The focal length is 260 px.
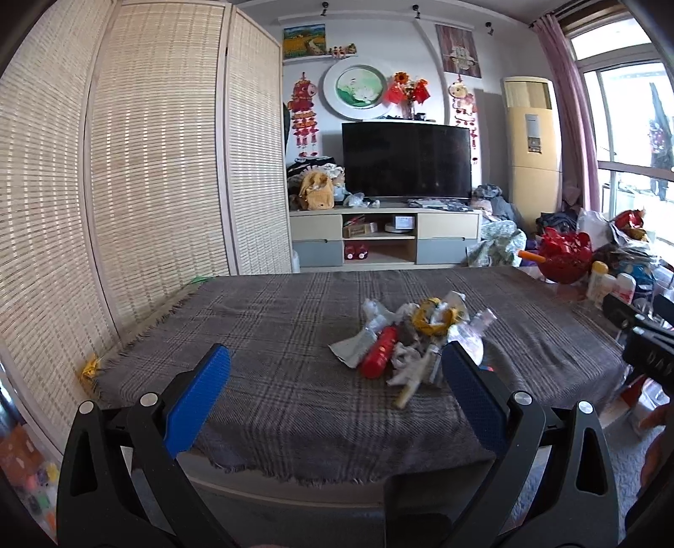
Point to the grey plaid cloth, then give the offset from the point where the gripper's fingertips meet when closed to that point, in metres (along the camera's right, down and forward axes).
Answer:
(274, 337), offset (-0.108, 0.078, 0.297)

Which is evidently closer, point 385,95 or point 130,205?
point 130,205

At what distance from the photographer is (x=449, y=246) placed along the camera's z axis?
5.396 ft

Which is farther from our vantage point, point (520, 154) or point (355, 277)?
point (520, 154)

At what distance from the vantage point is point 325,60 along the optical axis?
1.699 meters

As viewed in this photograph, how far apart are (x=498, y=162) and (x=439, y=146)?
0.643 meters

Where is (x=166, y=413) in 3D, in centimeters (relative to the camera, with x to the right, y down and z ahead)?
(-5.4, 4.5, 6.0)

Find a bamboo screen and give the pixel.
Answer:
(148, 190)

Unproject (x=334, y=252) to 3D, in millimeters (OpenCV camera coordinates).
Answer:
(-23, -131, 1728)

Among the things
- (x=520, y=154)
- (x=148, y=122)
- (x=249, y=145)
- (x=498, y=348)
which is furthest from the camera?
(x=520, y=154)

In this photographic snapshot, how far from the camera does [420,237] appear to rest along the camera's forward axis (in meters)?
1.646

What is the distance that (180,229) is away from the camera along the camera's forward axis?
684mm

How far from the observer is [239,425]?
25.0cm

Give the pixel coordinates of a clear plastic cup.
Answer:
[472, 337]

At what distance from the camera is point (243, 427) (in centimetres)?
24.9

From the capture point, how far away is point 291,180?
1787 mm

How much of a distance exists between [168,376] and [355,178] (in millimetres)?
1866

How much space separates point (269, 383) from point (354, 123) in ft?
6.473

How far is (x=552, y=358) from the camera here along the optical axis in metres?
0.290

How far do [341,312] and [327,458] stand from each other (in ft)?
0.959

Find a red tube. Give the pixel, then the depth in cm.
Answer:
(379, 352), 32.9 cm
